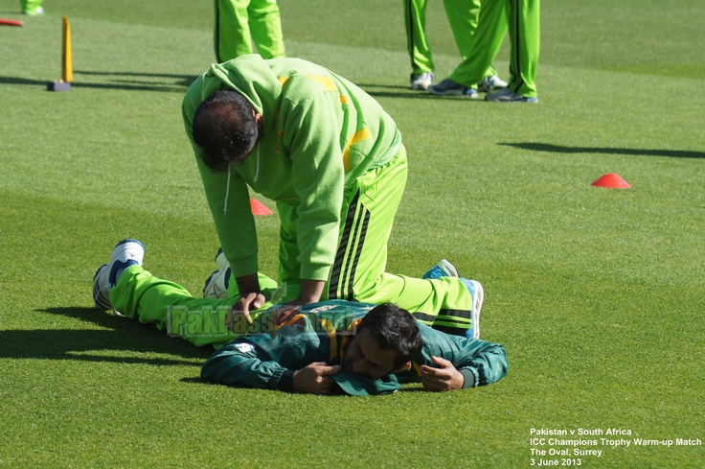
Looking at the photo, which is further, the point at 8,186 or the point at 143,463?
the point at 8,186

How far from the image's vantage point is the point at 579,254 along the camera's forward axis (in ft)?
36.7

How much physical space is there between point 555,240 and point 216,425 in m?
5.41

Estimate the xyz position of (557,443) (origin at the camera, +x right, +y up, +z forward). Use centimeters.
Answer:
(62, -64, 648)

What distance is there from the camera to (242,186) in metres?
7.95

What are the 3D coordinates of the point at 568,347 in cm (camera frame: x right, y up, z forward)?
(85, -44, 835)

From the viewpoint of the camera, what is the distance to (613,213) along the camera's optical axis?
13.0 m

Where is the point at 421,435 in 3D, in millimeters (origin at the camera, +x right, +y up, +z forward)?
(214, -619, 6531)

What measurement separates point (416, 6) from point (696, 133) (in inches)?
210

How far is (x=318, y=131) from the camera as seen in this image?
7293 mm

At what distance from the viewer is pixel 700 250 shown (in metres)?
11.4

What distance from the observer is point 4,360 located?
7668 mm

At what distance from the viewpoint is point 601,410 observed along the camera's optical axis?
7.05 metres

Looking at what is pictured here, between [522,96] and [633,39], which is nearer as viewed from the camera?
[522,96]

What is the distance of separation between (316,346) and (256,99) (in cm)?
95

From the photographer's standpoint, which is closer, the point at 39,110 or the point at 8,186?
the point at 8,186

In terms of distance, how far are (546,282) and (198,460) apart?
431 cm

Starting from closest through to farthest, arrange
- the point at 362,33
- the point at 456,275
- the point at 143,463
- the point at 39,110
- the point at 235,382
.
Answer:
the point at 143,463 < the point at 235,382 < the point at 456,275 < the point at 39,110 < the point at 362,33

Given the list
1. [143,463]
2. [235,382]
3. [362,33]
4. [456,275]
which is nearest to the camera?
[143,463]

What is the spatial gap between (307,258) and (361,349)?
382 mm

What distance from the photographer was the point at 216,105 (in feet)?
22.4

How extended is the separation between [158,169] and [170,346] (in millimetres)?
6570

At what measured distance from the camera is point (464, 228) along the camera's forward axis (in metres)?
12.2
